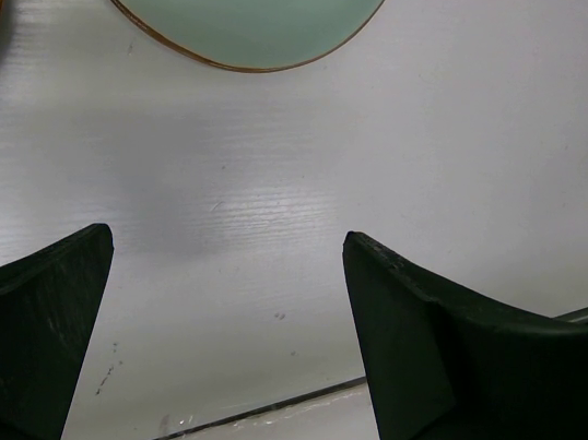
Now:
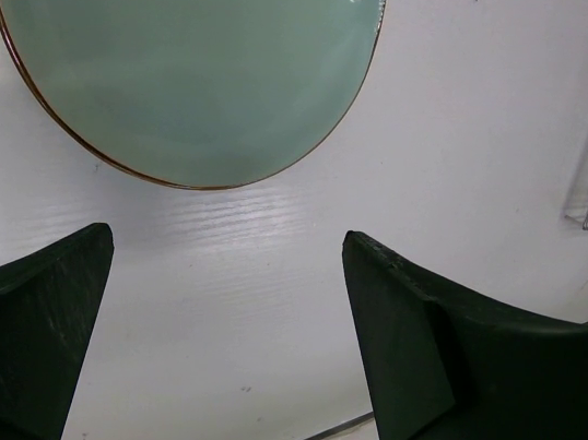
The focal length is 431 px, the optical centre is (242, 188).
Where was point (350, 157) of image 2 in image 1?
[387, 65]
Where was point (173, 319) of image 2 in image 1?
[205, 225]
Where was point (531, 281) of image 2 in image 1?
[584, 232]
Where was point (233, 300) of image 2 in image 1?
[267, 212]
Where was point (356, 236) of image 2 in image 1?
on the gripper
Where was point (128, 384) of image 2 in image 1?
[159, 294]
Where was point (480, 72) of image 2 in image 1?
out of view
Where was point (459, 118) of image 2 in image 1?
[502, 34]
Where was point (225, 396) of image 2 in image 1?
[258, 322]
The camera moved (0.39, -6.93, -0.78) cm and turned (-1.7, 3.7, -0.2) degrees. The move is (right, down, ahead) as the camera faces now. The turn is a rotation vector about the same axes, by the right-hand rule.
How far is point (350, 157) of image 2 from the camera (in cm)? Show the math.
In image 1: (387, 65)
Lens distortion: small
Corrected for the turn = (387, 65) rotated by (1.7, -3.7, 0.2) degrees = (358, 54)
Disparity in y = 54 - 157 = -103 px
Pixels from centre = 54 - 188 = -134 px
Depth = (focal length * move down - pixels from centre * move ahead) / disparity = (431 * (-6.93) - (-134) * (-0.78)) / (-103) = (-2986.83 - 104.52) / (-103) = -3091.35 / (-103) = 30.0 cm
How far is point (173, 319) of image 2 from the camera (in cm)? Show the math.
In image 1: (205, 225)
Lens distortion: small
Corrected for the turn = (205, 225) rotated by (1.7, -3.7, 0.2) degrees = (177, 212)
Disparity in y = 212 - 319 = -107 px
Pixels from centre = 212 - 188 = 24 px
Depth = (focal length * move down - pixels from centre * move ahead) / disparity = (431 * (-6.93) - 24 * (-0.78)) / (-107) = (-2986.83 - (-18.72)) / (-107) = -2968.11 / (-107) = 27.7 cm
